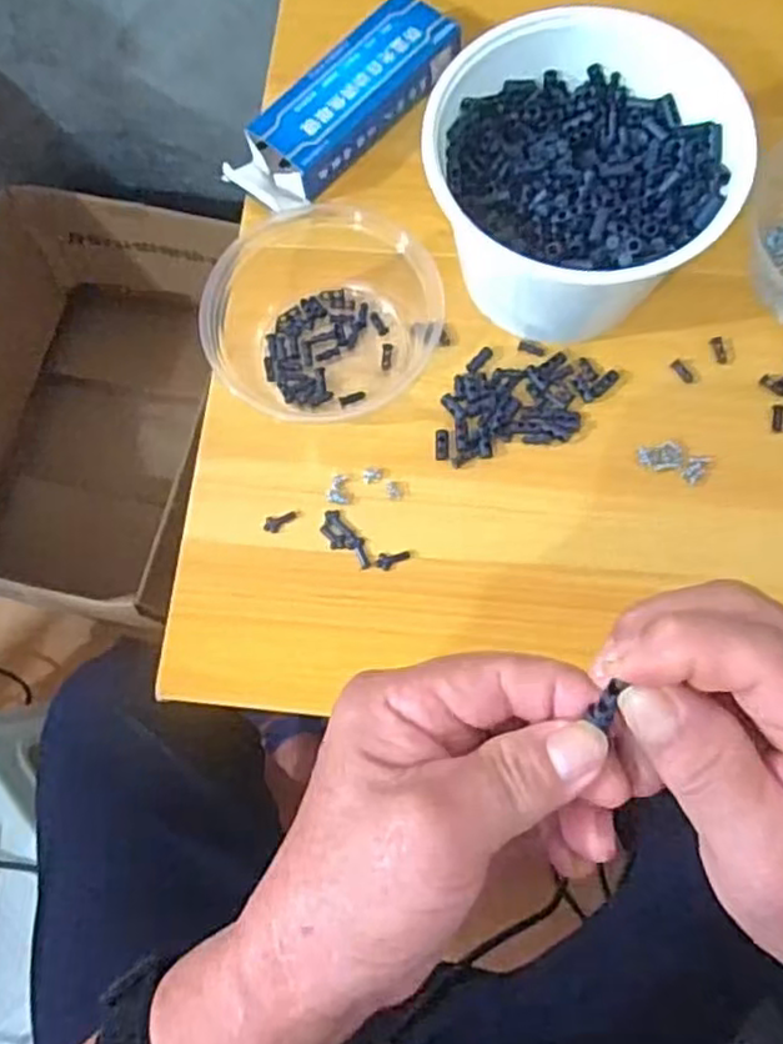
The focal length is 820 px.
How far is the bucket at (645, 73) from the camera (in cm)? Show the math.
Edges: (420, 153), (758, 153)
Actual span ≈ 19.7 cm
Span in the image = 758 − 420 = 338 px
Distance from the camera = focal length × actual span ÷ span in the image = 820 × 19.7 ÷ 338 = 47.8 cm
